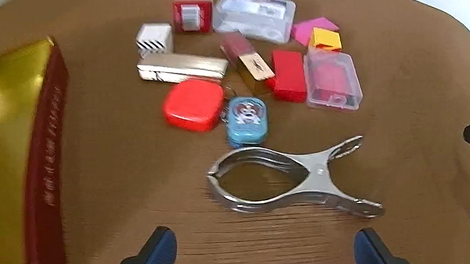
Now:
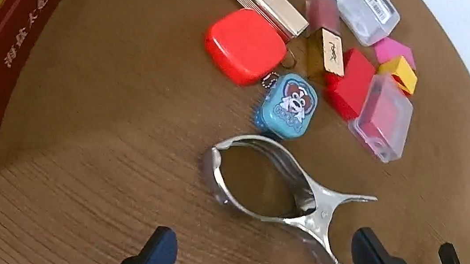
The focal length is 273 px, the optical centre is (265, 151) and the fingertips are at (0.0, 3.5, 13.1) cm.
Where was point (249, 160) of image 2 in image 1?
[246, 172]
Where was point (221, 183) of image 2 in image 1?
[230, 197]
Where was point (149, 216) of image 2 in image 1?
[194, 248]
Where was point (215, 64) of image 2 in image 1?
[183, 128]
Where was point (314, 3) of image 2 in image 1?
[226, 44]
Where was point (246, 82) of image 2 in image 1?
[208, 126]
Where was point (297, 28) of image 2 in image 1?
[221, 69]
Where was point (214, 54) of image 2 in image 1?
[178, 123]
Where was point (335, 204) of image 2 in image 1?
[324, 160]
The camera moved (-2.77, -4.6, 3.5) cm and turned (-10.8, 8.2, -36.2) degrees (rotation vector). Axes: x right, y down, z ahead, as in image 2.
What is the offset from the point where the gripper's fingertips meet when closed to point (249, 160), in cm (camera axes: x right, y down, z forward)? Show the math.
Same point in image 1: (246, 172)
Lens distortion: small
Corrected for the turn = (246, 172) rotated by (10.8, -8.2, 36.2) degrees = (215, 96)
Shift in y = 96 - 160 = -64 px
Pixels from centre = 96 - 151 = -55 px
Depth = (focal length * move down - pixels from centre * move ahead) / shift = (273 * (-4.6) - (-55) * 3.5) / (-64) = (-1255.8 - (-192.5)) / (-64) = -1063.3 / (-64) = 16.6 cm
Right of the camera = (x - centre x) * depth / focal length = (249 - 265) * 16.6 / 273 = -1.0 cm
Down from the camera = (y - centre y) * depth / focal length = (160 - 151) * 16.6 / 273 = 0.5 cm
Offset = (right, down, depth) - fingertips = (-1.0, 0.5, 16.6) - (0.0, 3.5, 13.1) = (-1.0, -3.0, 3.5) cm
Would the fingertips close on that exact spot? no
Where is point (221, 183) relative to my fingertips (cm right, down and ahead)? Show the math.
Same point in image 1: (230, 197)
Lens distortion: small
Corrected for the turn = (230, 197) rotated by (10.8, -8.2, 36.2) degrees = (187, 107)
Shift in y = 107 - 183 = -76 px
Pixels from centre = 107 - 151 = -44 px
Depth = (focal length * move down - pixels from centre * move ahead) / shift = (273 * (-4.6) - (-44) * 3.5) / (-76) = (-1255.8 - (-154)) / (-76) = -1101.8 / (-76) = 14.5 cm
Right of the camera = (x - centre x) * depth / focal length = (221 - 265) * 14.5 / 273 = -2.3 cm
Down from the camera = (y - centre y) * depth / focal length = (183 - 151) * 14.5 / 273 = 1.7 cm
Offset = (right, down, depth) - fingertips = (-2.3, 1.7, 14.5) - (0.0, 3.5, 13.1) = (-2.3, -1.8, 1.4) cm
Would the fingertips close on that exact spot? no
